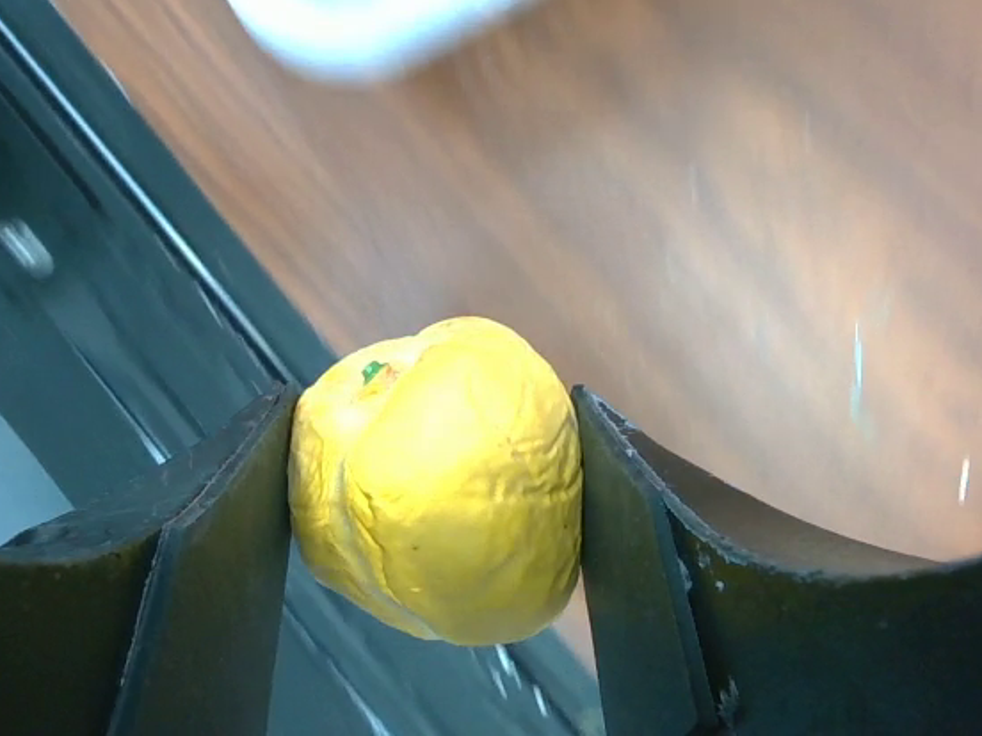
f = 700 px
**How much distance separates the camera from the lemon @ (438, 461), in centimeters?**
11.0 cm

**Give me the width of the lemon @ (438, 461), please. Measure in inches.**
2.0 in

